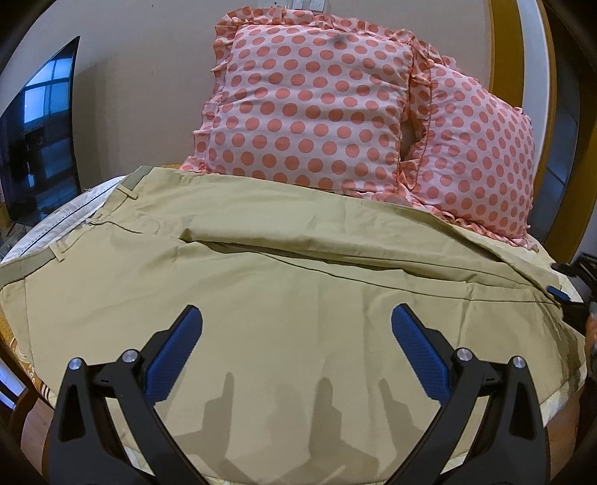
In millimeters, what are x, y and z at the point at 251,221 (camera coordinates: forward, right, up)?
(267, -55, 28)

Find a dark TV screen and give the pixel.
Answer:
(37,149)

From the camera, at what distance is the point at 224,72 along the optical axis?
0.415m

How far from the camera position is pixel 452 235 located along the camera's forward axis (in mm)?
346

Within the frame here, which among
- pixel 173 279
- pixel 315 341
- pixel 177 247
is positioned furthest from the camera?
pixel 177 247

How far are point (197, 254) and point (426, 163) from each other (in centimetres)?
48.9

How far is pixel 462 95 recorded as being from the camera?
336 mm

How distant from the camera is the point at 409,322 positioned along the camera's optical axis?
89 mm

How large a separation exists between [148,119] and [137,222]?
0.471 metres

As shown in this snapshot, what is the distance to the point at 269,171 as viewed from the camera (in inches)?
17.05

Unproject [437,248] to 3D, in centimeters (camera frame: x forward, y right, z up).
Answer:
(30.4, 21.1, -0.6)

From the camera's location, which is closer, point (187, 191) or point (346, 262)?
point (346, 262)

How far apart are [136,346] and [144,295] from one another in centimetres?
5.5

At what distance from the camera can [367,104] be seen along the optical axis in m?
0.380

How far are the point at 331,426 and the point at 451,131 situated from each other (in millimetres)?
548

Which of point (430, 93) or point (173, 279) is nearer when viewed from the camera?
point (173, 279)

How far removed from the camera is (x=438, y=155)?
0.412m

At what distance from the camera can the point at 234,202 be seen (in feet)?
1.136
